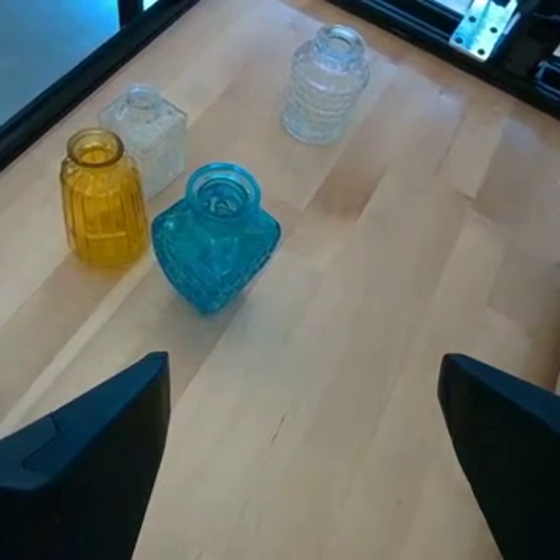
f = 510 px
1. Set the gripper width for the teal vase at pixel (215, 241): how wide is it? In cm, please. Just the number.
7.6
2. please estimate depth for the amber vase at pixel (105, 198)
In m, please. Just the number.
0.351
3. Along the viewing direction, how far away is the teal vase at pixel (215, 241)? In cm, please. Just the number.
32.8
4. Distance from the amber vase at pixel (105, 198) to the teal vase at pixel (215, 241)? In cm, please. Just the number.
8.8
